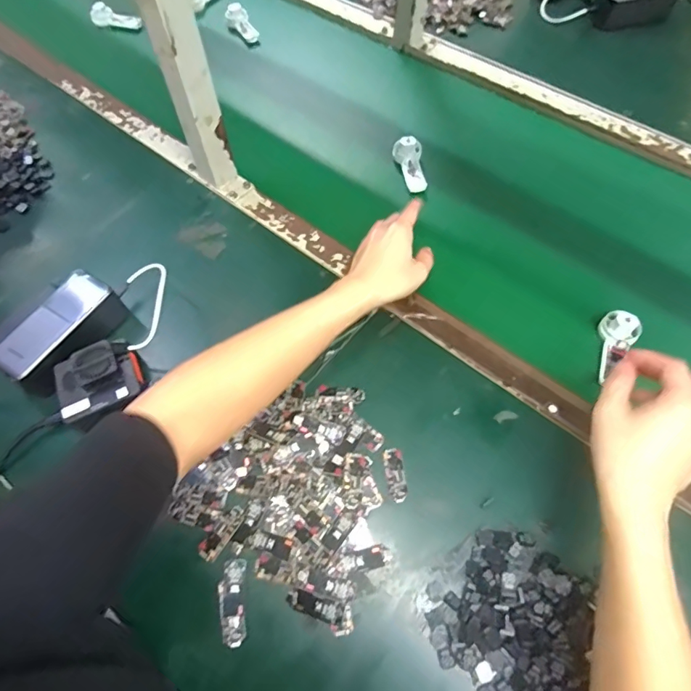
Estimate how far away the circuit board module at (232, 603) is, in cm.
40.5
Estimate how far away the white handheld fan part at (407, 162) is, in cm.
65.8
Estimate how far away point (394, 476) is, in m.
0.45
